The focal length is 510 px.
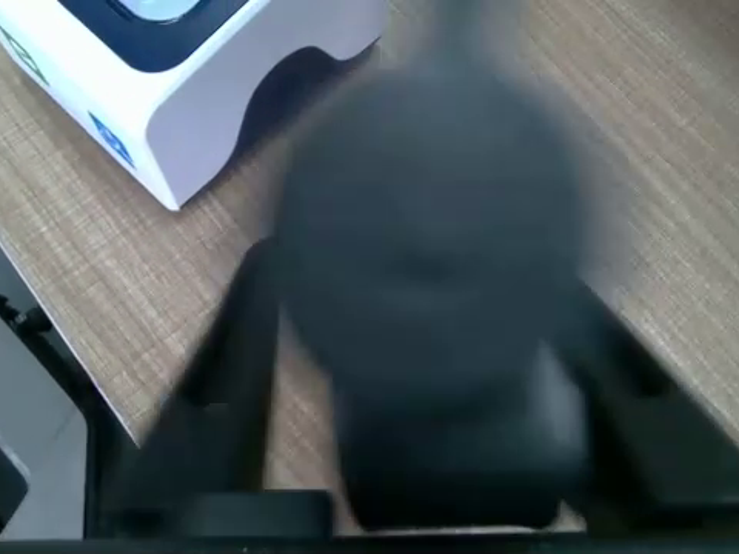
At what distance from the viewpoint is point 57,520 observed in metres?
0.615

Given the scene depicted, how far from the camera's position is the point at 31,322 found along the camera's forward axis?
2.322ft

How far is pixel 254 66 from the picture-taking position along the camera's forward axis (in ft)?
0.559

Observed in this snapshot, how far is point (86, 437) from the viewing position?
0.641m

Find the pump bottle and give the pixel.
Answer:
(442, 230)

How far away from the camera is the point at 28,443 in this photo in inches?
25.02

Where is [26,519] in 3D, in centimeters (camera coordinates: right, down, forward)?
(-42.6, 30.2, 61.2)

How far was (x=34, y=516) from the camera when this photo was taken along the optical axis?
615 millimetres

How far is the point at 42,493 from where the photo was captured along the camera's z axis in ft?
2.043

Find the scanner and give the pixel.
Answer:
(173,77)

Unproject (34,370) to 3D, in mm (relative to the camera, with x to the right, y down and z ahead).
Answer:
(-448, 125, 659)

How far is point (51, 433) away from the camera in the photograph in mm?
642
